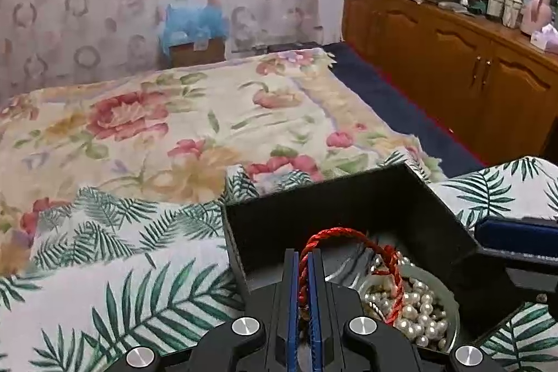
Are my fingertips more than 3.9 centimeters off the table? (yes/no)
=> Yes.
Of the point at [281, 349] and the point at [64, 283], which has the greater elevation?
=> point at [281, 349]
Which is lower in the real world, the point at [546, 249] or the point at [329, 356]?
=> point at [546, 249]
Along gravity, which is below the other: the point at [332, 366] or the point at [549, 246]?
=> point at [549, 246]
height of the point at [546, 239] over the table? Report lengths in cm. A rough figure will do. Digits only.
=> 10
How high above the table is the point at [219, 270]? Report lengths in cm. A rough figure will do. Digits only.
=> 0
